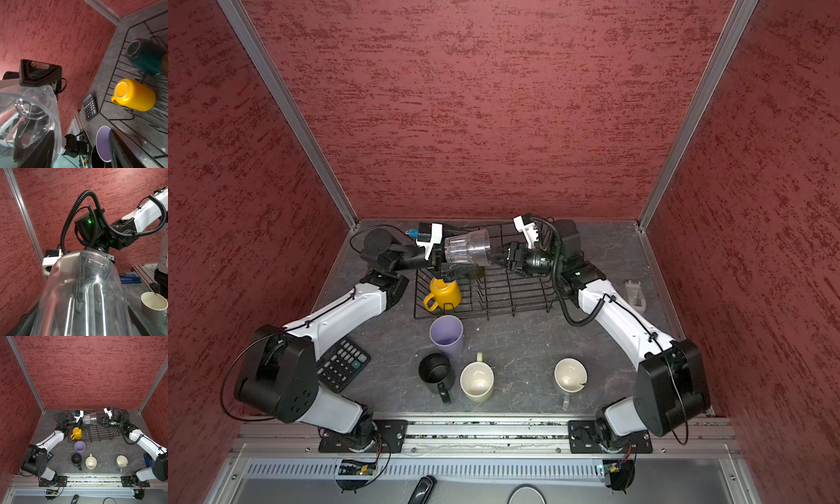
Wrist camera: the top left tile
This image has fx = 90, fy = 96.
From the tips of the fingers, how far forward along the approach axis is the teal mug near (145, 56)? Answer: Close to 20.3 centimeters.
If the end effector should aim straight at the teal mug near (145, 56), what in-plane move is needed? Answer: I'd say 18.0 centimeters to the right and 3.0 centimeters up.
